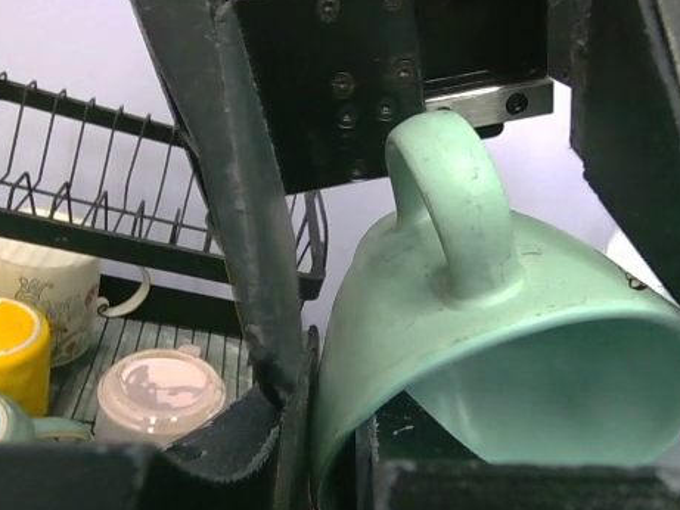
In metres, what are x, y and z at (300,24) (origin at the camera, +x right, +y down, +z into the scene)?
(-0.009, -0.053, 0.136)

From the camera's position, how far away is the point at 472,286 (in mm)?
91

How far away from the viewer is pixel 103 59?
2.032 ft

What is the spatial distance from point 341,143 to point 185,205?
0.54 metres

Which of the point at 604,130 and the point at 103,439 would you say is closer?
the point at 604,130

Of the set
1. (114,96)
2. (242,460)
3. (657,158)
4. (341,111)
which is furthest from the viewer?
(114,96)

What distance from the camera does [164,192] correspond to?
68.0 cm

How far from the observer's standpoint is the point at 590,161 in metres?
0.12

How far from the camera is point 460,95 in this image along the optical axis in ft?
0.50

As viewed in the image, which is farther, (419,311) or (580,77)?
(580,77)

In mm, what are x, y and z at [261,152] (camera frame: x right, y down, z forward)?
(-14, -19, 108)

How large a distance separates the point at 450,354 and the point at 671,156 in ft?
0.16

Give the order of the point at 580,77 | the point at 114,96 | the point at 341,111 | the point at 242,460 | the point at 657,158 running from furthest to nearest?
the point at 114,96 > the point at 341,111 > the point at 580,77 > the point at 657,158 > the point at 242,460

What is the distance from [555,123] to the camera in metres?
0.66

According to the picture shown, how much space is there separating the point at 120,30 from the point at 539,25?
0.56m

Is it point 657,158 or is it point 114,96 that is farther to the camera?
point 114,96

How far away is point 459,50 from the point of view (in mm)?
151

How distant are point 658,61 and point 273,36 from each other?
0.08 meters

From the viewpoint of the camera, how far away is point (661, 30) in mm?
91

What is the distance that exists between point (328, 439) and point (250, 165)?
0.05 metres

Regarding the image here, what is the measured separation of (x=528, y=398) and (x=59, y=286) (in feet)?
1.49

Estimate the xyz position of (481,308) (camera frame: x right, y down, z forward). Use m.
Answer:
(0.022, 0.009, 0.091)

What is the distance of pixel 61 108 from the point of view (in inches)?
19.96
